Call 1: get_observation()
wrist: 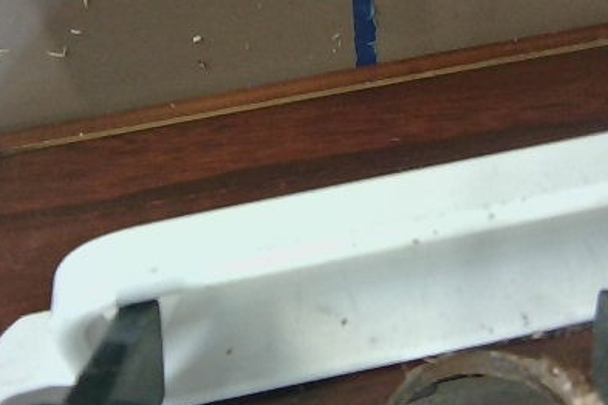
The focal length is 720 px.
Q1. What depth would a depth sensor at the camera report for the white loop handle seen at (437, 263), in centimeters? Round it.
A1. 17

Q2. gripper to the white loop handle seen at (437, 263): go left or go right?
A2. right

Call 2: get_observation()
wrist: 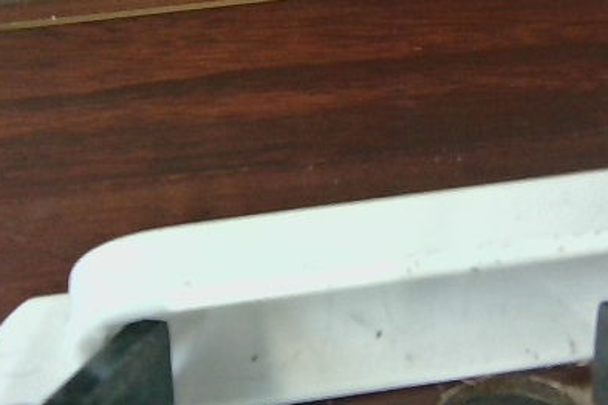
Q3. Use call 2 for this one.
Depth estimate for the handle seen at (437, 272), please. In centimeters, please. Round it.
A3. 16

